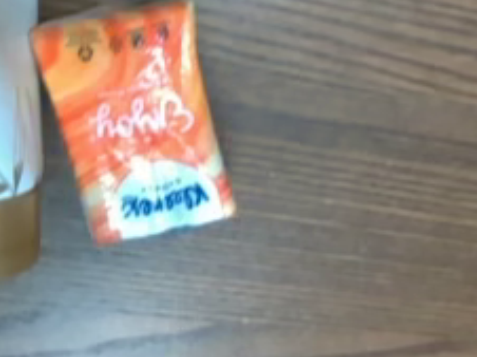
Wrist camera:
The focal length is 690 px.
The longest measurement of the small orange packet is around 7.5 cm.
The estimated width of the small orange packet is 4.6 cm.
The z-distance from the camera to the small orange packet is 21.2 cm.
